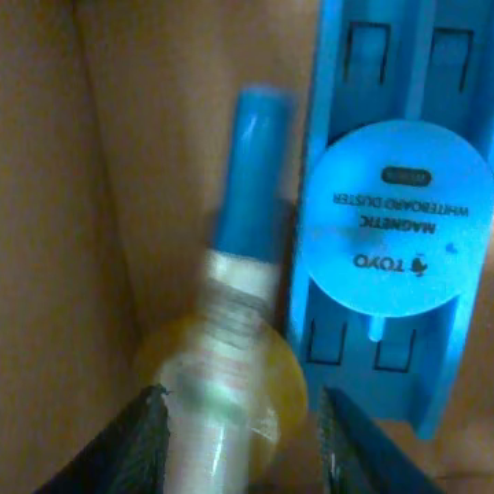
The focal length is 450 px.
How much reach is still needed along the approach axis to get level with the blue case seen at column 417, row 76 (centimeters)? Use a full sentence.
Along where the gripper points, the separation between its tips and the blue case is 5 cm.
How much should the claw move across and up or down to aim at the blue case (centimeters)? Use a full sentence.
Aiming the tool tip at the blue case without moving forward requires 4 cm to the right and 6 cm up.
